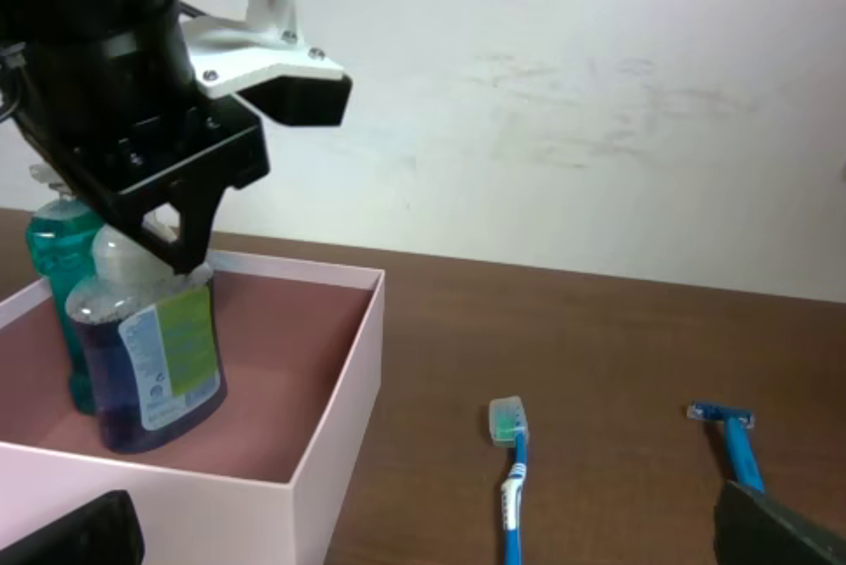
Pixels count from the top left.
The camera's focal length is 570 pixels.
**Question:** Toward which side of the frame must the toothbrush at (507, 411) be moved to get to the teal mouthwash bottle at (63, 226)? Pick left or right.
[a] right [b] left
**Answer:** b

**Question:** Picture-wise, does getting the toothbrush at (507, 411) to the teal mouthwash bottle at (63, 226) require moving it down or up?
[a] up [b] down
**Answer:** a

